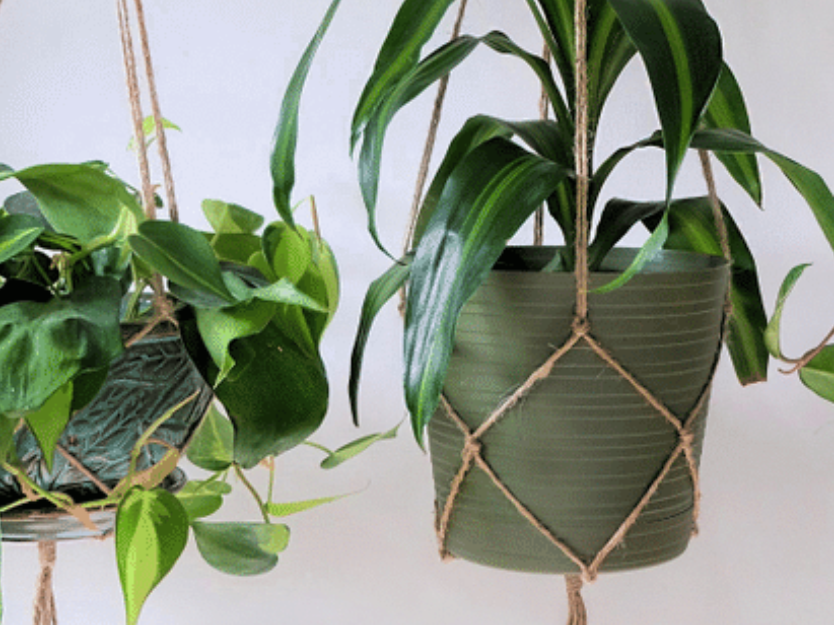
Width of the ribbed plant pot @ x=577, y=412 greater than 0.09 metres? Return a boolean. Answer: True
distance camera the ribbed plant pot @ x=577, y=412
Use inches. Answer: Roughly 58.4 inches
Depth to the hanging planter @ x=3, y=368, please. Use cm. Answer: Roughly 138.1 centimetres
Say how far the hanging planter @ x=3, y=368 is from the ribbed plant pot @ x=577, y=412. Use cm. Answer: Roughly 32.1 centimetres
